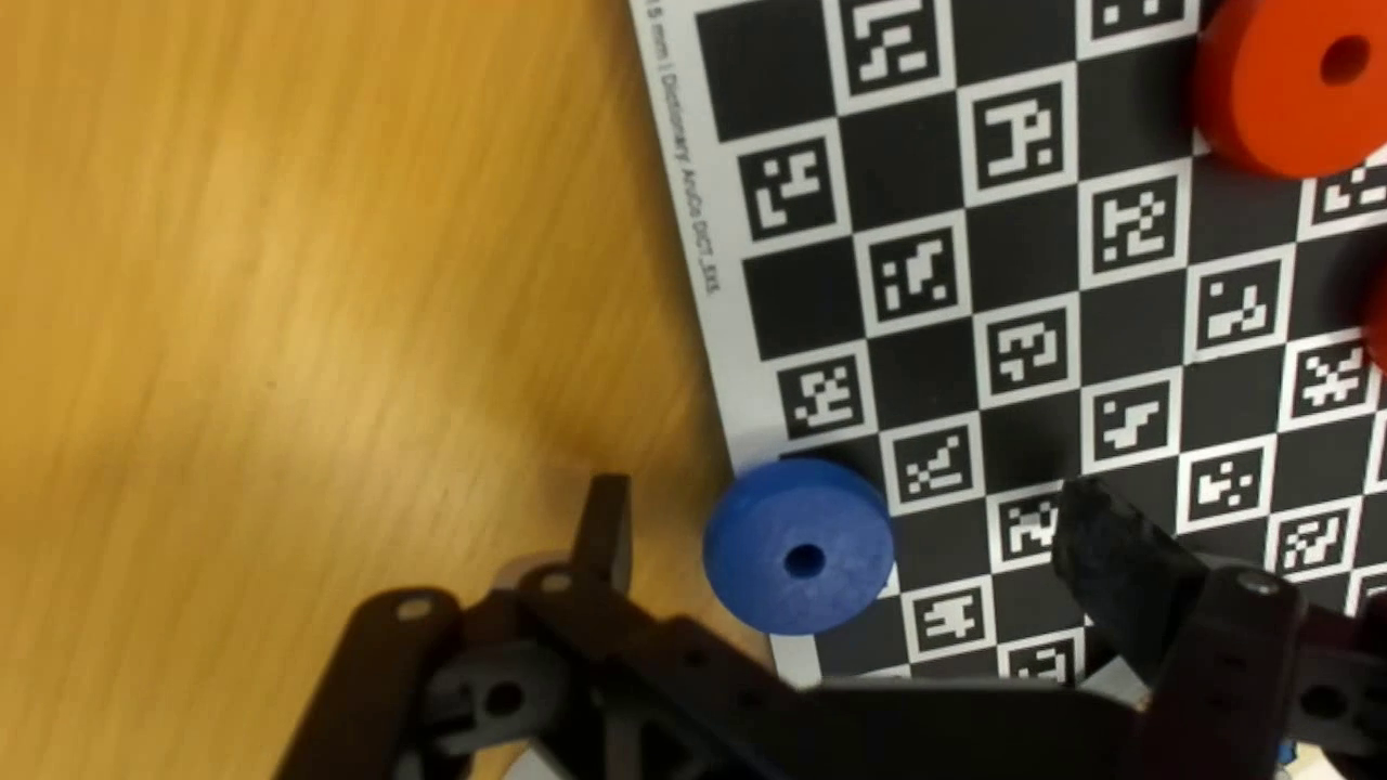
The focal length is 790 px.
Q1. Suppose this picture is shown in an ordinary, unmirrored preview. Does the orange-red disc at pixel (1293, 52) appear on the right or left side of the round blue block at pixel (796, 537)?
A1. Right

Q2. With pixel x increasing to the right, is the image centre's x minus the orange-red disc's x-coordinate negative or positive?
A2. Negative

Q3. With x growing to the right, is centre_x minus the checkered board at pixel (1023, 304)'s x less than zero?
A3. Yes

